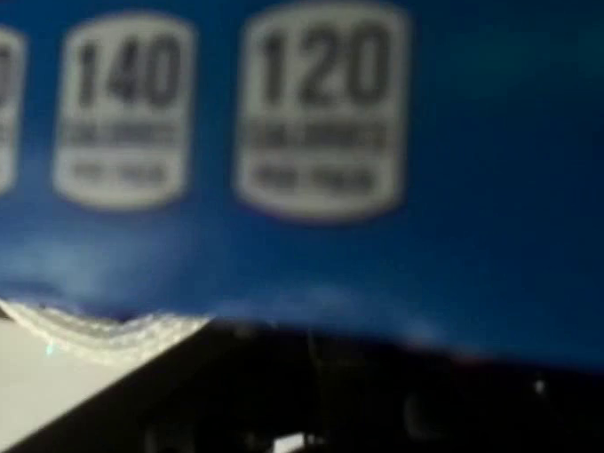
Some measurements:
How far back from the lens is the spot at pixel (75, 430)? 0.092m
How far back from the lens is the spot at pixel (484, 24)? 0.048m
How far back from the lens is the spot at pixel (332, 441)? 0.087m
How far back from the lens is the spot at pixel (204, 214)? 0.047m
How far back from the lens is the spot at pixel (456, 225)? 0.048m
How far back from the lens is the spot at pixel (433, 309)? 0.045m
